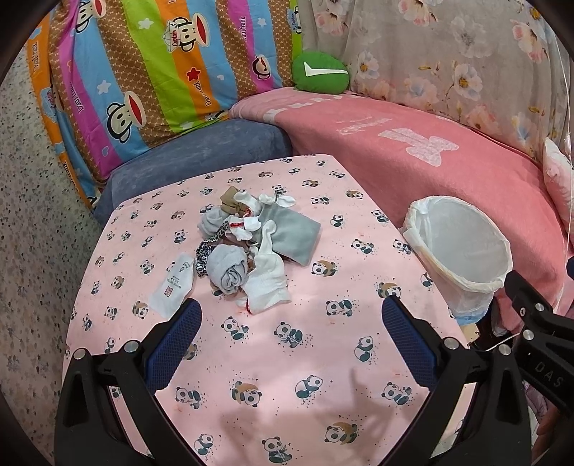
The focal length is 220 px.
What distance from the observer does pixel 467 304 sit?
0.875 feet

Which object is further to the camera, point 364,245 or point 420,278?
point 364,245

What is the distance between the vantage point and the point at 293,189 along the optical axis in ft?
1.51

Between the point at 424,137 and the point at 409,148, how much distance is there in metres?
0.17

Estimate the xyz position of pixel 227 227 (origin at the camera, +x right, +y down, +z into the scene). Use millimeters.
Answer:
(-99, -11, 328)

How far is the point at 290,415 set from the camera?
177mm

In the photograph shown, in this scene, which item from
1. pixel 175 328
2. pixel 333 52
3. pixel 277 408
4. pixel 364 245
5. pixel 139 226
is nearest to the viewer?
pixel 175 328

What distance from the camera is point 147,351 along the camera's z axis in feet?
0.21

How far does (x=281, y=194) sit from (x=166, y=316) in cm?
31.7

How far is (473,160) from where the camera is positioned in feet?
1.55

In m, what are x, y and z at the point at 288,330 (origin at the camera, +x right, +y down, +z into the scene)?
(-0.004, 0.117, 0.253)

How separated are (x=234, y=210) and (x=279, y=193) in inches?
5.04

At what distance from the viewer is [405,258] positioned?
31.1 cm

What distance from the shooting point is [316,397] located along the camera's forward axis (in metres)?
0.19

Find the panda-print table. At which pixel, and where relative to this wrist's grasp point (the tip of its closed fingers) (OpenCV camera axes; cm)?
(287, 358), offset (-0.5, 10.8, 9.6)

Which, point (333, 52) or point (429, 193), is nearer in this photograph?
point (429, 193)

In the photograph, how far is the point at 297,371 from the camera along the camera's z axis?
0.21 m

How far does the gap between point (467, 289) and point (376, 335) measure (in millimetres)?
163
